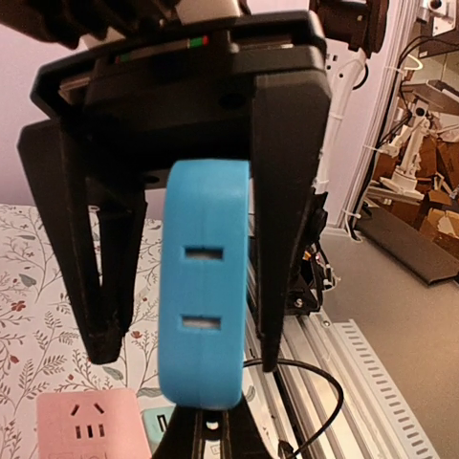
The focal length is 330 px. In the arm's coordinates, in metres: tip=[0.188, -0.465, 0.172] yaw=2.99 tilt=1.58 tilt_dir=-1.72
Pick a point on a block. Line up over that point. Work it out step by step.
Block: at (205, 287)
Spot straight below the gripper: below the image
Gap right in the image: about -0.010 m
Gap up in the image: about -0.014 m (measured parallel to the ground, though from here the point appears above the landing spot)
Image right, in the arm's axes = (cos(yaw), sin(yaw)) = (cos(2.99), sin(2.99)) = (-0.989, 0.151)
Image up, in the arm's axes = (-sin(yaw), cos(yaw)) = (-0.151, -0.989)
Move = gap right * image right + gap up * image up = -0.010 * (-0.989, 0.151) + (-0.014) * (-0.151, -0.989) = (0.012, 0.012) m
Target = tip + move = (0.188, -0.465) + (0.012, 0.012) = (0.200, -0.453) m
Length of the move = sqrt(0.012^2 + 0.012^2) = 0.017 m
Already lined up (within 0.02 m)? 0.017 < 0.02, so yes
